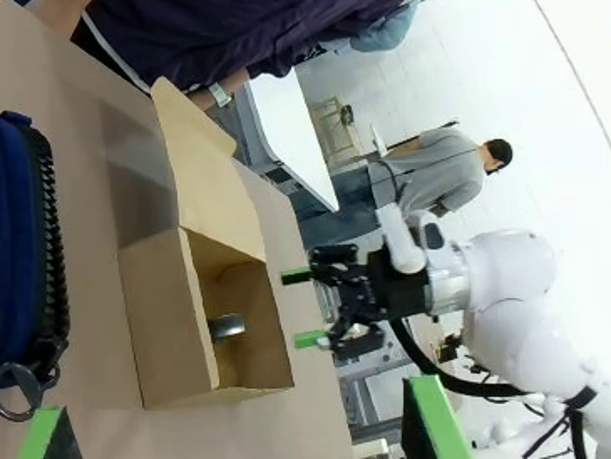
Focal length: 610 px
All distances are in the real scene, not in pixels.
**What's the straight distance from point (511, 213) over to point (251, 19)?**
Approximately 3879 mm.

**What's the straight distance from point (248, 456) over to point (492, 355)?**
Approximately 352 mm.

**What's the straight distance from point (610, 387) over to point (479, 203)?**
Approximately 3876 mm.

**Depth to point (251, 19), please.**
839 mm from the camera.

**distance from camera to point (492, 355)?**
Roughly 711 mm.

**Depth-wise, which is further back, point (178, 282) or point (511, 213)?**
That's point (511, 213).

